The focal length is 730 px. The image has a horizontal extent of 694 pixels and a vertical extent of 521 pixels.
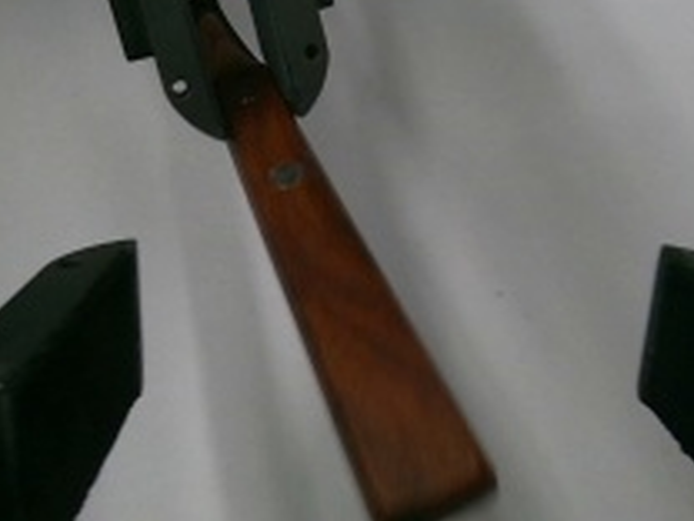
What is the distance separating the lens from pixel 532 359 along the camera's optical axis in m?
0.157

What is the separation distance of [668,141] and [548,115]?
0.097 feet

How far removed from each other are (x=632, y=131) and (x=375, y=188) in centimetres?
6.7

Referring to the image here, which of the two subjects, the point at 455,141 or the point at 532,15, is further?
the point at 532,15

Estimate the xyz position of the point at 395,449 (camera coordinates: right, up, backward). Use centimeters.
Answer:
(0.6, -2.5, -9.7)

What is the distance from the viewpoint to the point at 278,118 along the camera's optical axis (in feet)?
0.450

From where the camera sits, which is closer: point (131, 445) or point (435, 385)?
point (435, 385)

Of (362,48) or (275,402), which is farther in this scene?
(362,48)

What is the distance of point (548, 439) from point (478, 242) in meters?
0.047

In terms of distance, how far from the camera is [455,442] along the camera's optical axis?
0.097m

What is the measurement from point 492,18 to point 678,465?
12.8 cm

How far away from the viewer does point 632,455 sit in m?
0.146

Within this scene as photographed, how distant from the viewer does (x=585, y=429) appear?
149 mm

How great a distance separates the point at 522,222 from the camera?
0.174 m

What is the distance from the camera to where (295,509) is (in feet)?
0.476

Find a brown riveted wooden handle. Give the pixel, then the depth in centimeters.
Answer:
(348, 315), 11.2 centimeters

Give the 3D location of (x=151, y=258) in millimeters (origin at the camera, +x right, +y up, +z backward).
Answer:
(-48, 0, -175)

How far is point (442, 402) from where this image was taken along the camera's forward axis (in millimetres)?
102
